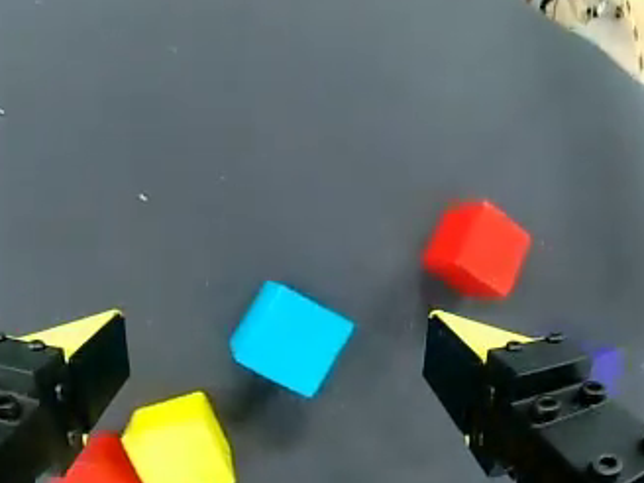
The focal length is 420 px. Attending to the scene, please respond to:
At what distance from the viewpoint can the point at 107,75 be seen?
14.9cm

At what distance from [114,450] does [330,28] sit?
206 millimetres

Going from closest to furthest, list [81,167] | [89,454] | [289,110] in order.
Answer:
[89,454], [81,167], [289,110]

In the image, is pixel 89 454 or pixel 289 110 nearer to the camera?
pixel 89 454

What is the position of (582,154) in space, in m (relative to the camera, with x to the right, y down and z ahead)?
(0.163, -0.047, 0.218)

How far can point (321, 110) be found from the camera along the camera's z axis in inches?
6.84

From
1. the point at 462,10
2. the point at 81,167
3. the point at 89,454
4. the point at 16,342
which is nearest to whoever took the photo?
the point at 16,342

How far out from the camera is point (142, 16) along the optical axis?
0.503ft

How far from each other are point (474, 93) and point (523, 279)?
100 millimetres

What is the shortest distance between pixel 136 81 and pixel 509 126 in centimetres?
18.7

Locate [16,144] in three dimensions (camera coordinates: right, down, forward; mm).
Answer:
(-128, -36, 136)

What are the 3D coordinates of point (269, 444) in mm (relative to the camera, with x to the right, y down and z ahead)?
(-20, 87, 160)

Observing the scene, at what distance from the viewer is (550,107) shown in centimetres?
21.3

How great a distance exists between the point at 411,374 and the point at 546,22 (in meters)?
0.235

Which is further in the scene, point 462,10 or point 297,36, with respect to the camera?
point 462,10

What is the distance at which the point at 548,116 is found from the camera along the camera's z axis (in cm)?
21.2

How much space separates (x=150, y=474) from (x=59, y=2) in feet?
0.666

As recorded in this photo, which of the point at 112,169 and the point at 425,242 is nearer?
the point at 112,169

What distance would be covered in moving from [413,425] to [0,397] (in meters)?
0.166

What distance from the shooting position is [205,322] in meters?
0.156

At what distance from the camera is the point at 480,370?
8.4 cm

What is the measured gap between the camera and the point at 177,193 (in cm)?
15.6

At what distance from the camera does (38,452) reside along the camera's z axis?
5.7cm
